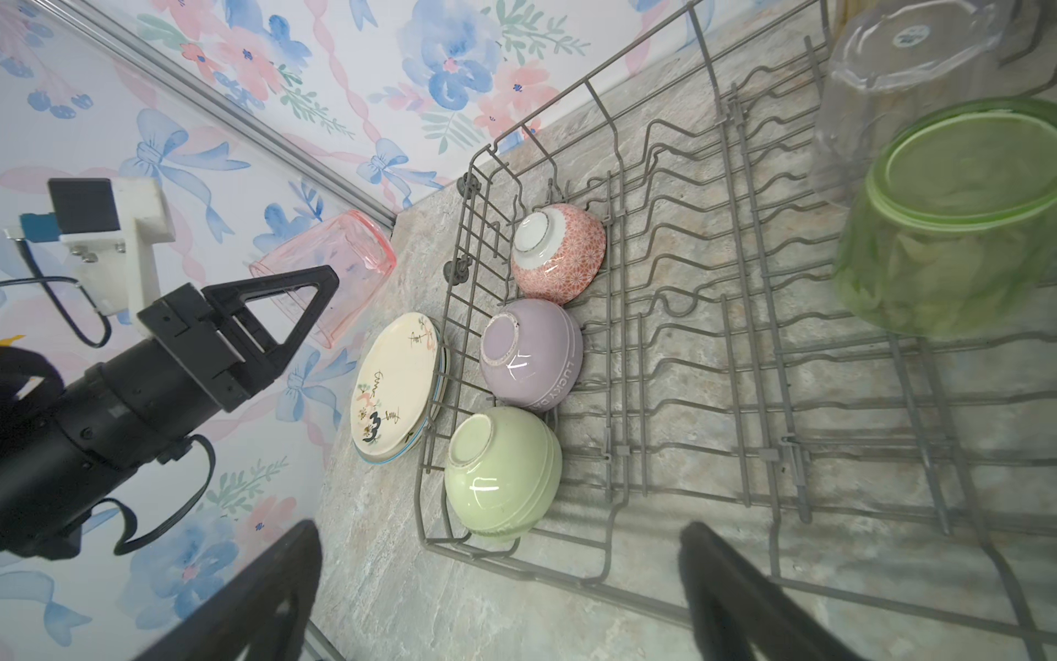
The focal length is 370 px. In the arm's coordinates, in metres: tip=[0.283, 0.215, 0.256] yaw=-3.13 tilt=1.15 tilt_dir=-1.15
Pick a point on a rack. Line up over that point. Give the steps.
Rack: pixel (629, 515)
Spot straight below the gripper: (730, 552)
Error right in the image: about -0.068 m
Error up in the image: about 0.025 m
Image right, in the arm's axes = (cos(yaw), sin(yaw)) = (cos(-3.13), sin(-3.13)) = (-1.000, -0.012)
Image up, in the arm's axes = (-sin(yaw), cos(yaw)) = (0.012, -1.000)
Move = error right * image right + error up * image up = -0.068 * (-1.000, -0.012) + 0.025 * (0.012, -1.000) = (0.068, -0.024) m
Target = tip + move = (0.283, 0.215) + (0.068, -0.024) = (0.351, 0.191) m
Length of the move = sqrt(0.068^2 + (-0.024)^2) = 0.072 m
Lined up before the move (within 0.02 m)? 0.072 >= 0.02, so no
